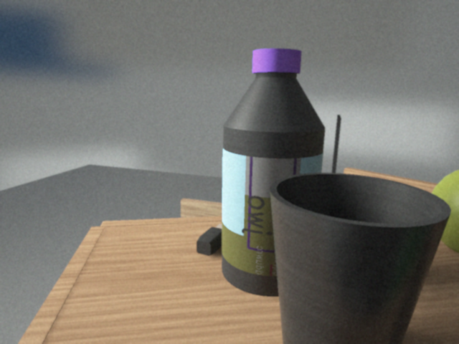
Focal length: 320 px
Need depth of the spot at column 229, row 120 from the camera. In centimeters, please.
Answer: 20.2 centimetres.
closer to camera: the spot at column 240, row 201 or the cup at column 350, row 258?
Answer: The cup at column 350, row 258.
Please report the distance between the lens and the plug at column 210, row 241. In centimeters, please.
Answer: 25.2 centimetres.
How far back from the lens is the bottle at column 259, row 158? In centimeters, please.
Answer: 18.5 centimetres.
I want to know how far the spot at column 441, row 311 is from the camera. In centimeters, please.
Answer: 19.4 centimetres.
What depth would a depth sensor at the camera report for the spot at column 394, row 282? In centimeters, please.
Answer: 11.4 centimetres.
